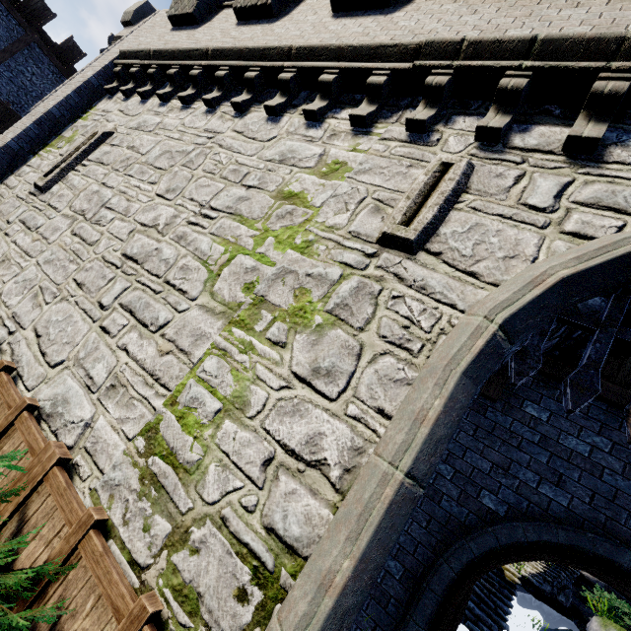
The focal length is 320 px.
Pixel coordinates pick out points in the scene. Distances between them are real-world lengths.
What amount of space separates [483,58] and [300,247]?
3646 mm

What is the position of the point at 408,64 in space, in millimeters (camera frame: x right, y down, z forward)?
(1420, -3824, 4809)

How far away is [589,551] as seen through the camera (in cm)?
370

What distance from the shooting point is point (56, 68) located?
19250 millimetres

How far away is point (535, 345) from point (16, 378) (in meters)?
6.85

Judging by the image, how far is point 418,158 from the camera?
434 centimetres

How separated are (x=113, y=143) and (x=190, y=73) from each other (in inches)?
99.2

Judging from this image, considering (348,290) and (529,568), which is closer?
(348,290)

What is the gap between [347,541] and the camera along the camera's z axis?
7.53 ft

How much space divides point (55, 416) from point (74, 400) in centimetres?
29

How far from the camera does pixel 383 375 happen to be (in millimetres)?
3041

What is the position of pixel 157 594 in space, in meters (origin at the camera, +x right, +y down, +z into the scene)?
(-1.35, 2.38, 2.70)

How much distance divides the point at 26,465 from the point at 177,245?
3339mm

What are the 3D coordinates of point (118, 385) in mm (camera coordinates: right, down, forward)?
(-2485, 878, 3986)

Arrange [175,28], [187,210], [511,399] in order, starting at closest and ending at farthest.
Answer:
[511,399] < [187,210] < [175,28]

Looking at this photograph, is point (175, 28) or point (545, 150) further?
point (175, 28)

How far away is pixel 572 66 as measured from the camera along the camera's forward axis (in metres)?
3.72

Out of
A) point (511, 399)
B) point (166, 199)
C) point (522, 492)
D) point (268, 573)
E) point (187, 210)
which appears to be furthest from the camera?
point (166, 199)

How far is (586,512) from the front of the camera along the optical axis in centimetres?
402

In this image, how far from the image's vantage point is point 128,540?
298 cm

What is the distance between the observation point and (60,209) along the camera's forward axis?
6852 mm

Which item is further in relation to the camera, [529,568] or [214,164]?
[529,568]

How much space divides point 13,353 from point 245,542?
4867 millimetres
